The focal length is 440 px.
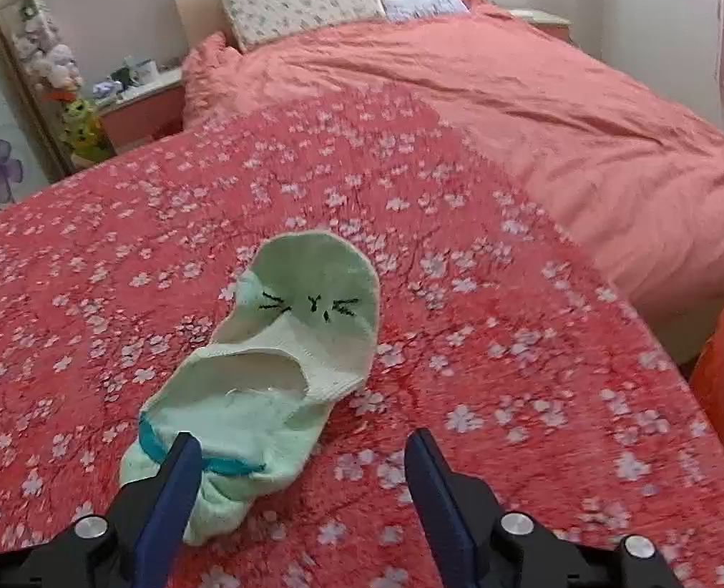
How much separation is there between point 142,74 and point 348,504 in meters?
2.154

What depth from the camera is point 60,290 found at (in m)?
0.227

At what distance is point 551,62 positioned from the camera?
122.0 centimetres

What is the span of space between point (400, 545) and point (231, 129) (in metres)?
0.346

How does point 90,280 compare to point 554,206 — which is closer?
point 90,280

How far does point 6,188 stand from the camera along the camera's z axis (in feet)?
4.496

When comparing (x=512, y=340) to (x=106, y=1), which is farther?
(x=106, y=1)

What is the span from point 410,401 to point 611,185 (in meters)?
0.716

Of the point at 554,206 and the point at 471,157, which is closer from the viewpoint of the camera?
the point at 471,157

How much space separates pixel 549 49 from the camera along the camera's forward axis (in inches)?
52.27

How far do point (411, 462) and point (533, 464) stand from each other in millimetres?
55

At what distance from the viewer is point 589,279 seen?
0.629ft

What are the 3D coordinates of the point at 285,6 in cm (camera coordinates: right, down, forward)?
(-28.2, -125.1, 160.2)

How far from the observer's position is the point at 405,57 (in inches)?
51.53

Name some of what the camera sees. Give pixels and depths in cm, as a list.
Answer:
- pink duvet [554,101]: 98.5 cm
- bedspread [544,472]: 13.2 cm
- pale green sock [262,365]: 15.7 cm

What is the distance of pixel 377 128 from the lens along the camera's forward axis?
320 millimetres

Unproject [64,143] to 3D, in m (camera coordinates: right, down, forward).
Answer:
(-1.423, -0.783, 1.721)

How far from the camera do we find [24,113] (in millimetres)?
1583
